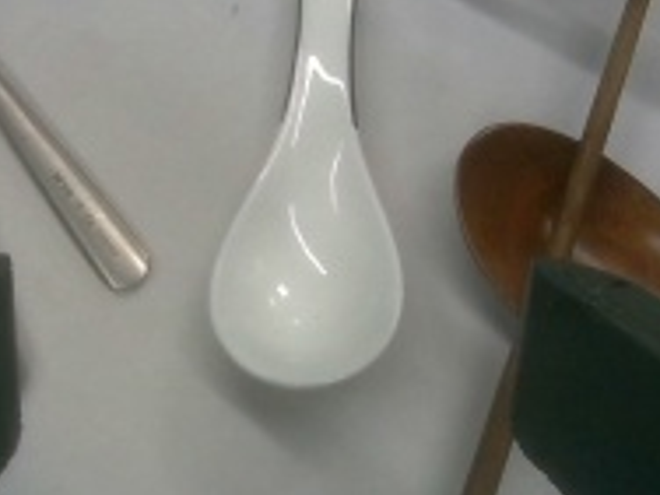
Q1. Depth reading at the spot at (637, 493)?
A1. 8.2 cm

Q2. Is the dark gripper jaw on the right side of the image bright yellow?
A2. No, the gripper jaw on the right is a very dark, greenish-black colour.

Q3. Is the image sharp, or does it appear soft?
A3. The image appears somewhat soft, with fine details lacking crispness.

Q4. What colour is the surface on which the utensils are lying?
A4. The surface is a light grey or off-white colour.

